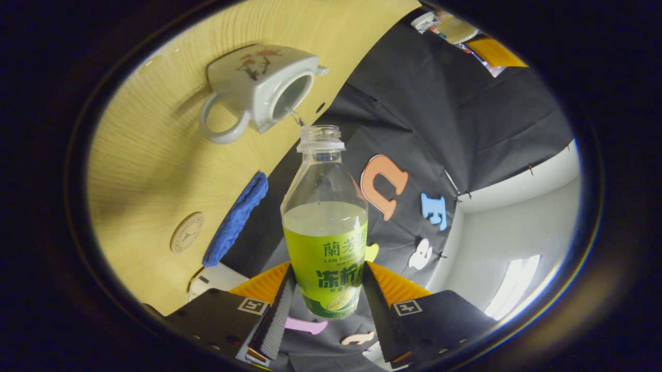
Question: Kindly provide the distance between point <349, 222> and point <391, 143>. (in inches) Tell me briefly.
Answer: Straight line: 38.4 inches.

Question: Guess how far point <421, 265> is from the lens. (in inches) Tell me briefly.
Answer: About 39.5 inches.

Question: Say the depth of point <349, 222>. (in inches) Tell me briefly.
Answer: Roughly 3.8 inches.

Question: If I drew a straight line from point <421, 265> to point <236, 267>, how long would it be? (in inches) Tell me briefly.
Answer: Roughly 47.1 inches.

